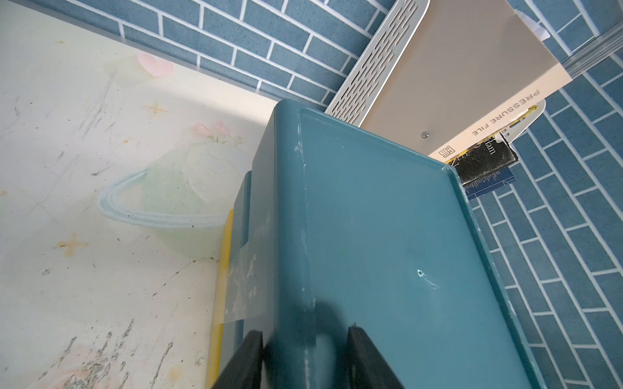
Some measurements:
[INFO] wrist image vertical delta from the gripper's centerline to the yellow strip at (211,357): 16.3 centimetres down
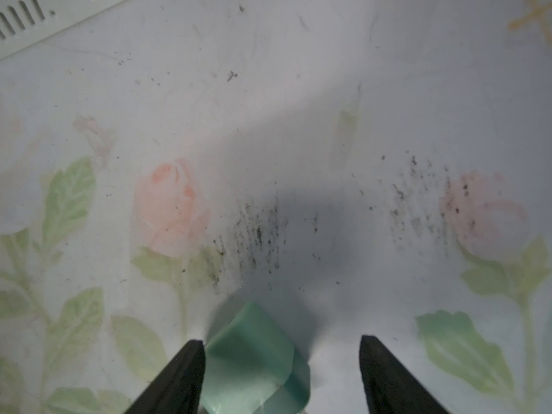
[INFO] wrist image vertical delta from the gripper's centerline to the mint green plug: 1.1 centimetres down
